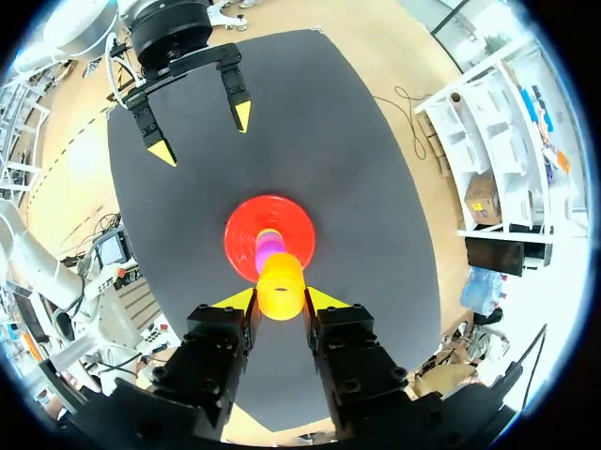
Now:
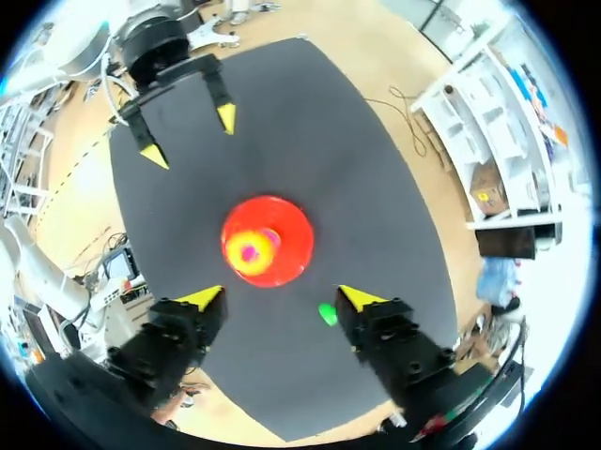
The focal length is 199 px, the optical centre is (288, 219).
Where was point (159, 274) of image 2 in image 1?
[156, 264]
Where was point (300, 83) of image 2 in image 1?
[313, 80]
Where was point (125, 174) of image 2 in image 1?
[124, 161]
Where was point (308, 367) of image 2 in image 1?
[299, 361]
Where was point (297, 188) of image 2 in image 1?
[302, 189]
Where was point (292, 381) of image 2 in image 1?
[283, 373]
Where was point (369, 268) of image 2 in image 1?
[364, 271]
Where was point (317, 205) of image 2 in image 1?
[321, 207]
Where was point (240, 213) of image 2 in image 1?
[244, 210]
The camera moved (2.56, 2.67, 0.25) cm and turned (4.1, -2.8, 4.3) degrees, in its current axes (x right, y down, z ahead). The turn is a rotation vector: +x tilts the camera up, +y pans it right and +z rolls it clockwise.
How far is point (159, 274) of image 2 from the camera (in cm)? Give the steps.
Same point in image 1: (156, 264)
Lens distortion: too large to triangulate
Depth ~ 36.1 cm
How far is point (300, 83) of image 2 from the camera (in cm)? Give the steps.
Same point in image 1: (313, 80)
Lens distortion: too large to triangulate
Depth ~ 40.5 cm
